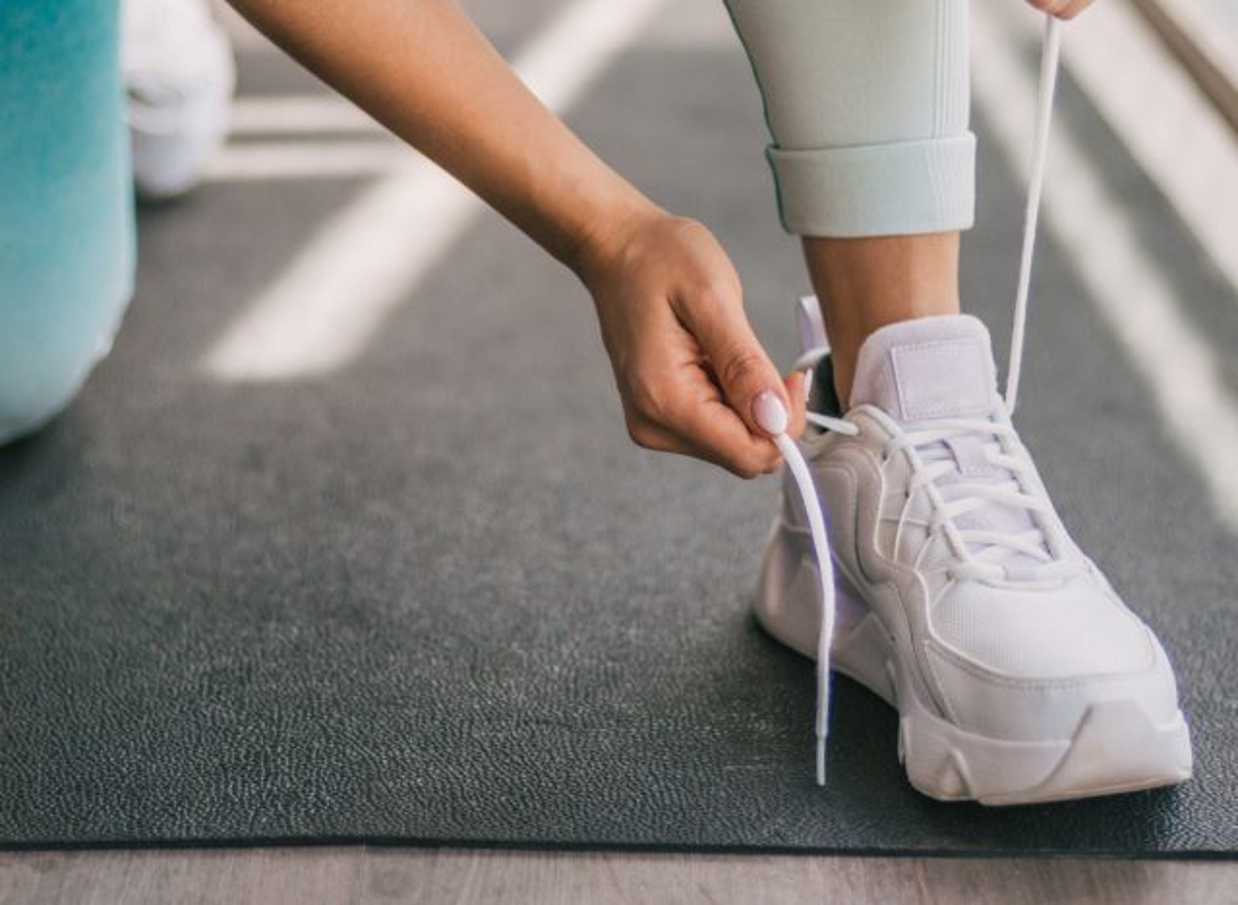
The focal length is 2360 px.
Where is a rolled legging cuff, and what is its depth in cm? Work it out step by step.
Pixel: (877, 188)
Endpoints: (778, 192), (973, 182)
Size in pixels = sqrt((973 - 778)^2 + (192 - 182)^2) = 195 px
True size ≈ 9.0 cm
Distance = focal length * true size / size in pixels = 2360 * 9.0 / 195 = 108.9 cm
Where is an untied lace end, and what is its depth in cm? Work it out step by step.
Pixel: (825, 596)
Endpoints: (790, 437), (825, 782)
Size in pixels = sqrt((825 - 790)^2 + (782 - 437)^2) = 347 px
True size ≈ 16.0 cm
Distance = focal length * true size / size in pixels = 2360 * 16.0 / 347 = 108.8 cm
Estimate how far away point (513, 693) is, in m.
1.167
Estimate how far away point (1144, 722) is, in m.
1.041
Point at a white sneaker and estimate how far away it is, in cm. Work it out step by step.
Pixel: (970, 590)
Endpoints: (857, 362), (1090, 795)
Size in pixels = sqrt((1090 - 857)^2 + (795 - 362)^2) = 492 px
True size ≈ 22.8 cm
Distance = focal length * true size / size in pixels = 2360 * 22.8 / 492 = 109.4 cm
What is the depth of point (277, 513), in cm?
134.1
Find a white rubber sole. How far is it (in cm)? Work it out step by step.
Pixel: (1004, 762)
Endpoints: (761, 623), (1186, 778)
Size in pixels = sqrt((1186 - 761)^2 + (778 - 623)^2) = 452 px
True size ≈ 20.2 cm
Distance = focal length * true size / size in pixels = 2360 * 20.2 / 452 = 105.5 cm
